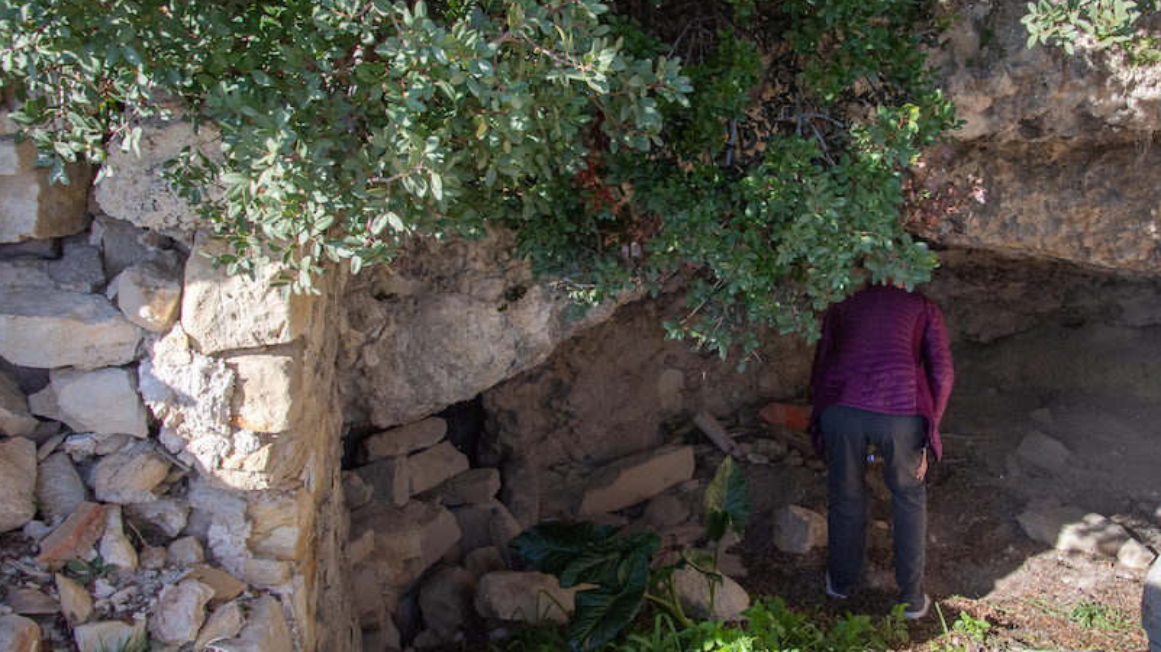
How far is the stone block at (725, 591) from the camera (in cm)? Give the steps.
Opposite edges: (673, 588), (750, 604)
Physical span: about 34.0 cm
Span in the image = sqrt((750 - 673)^2 + (604 - 588)^2) = 79 px
Focal length: about 900 px
Depth = focal length * physical span / span in the image = 900 * 34.0 / 79 = 387.3 cm
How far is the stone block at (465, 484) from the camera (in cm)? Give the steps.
Opposite edges: (437, 490), (500, 482)
Physical span: about 31.2 cm
Span in the image = sqrt((500 - 437)^2 + (490 - 482)^2) = 64 px
Depth = focal length * physical span / span in the image = 900 * 31.2 / 64 = 438.8 cm
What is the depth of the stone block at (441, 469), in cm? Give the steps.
Opposite edges: (410, 486), (468, 460)
Physical span: about 30.8 cm
Span in the image = sqrt((468 - 410)^2 + (486 - 460)^2) = 64 px
Depth = focal length * physical span / span in the image = 900 * 30.8 / 64 = 433.1 cm
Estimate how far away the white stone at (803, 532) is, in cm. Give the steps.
Opposite edges: (772, 530), (827, 530)
Physical span: about 28.4 cm
Span in the image = 827 - 772 = 55 px
Depth = focal length * physical span / span in the image = 900 * 28.4 / 55 = 464.7 cm
